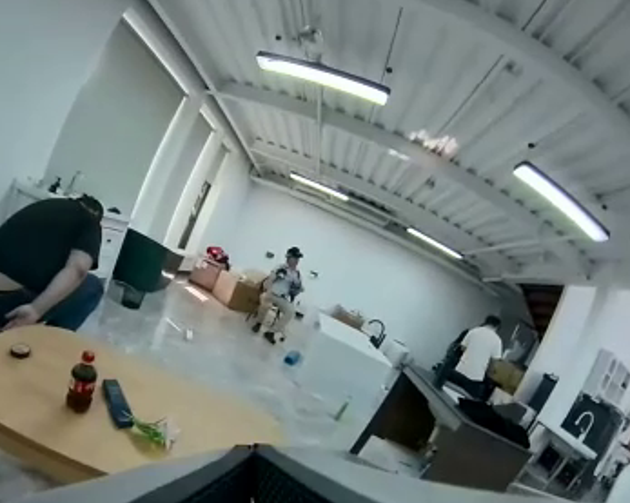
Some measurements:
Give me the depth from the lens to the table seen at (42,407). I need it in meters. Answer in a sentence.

From the viewpoint of this photo, the table seen at (42,407) is 0.357 m away.

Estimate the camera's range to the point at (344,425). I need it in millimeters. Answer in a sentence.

Along the camera's viewing axis, the point at (344,425) is 1959 mm out.

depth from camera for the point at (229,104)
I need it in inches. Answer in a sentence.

The distance between the lens and the point at (229,104) is 150.1 in.

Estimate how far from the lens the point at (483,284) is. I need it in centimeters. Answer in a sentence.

Along the camera's viewing axis, the point at (483,284) is 512.8 cm out.

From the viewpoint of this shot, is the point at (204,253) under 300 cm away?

No.

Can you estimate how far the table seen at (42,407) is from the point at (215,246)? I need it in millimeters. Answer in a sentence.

From the point at (215,246) to the table seen at (42,407) it is 4980 mm.

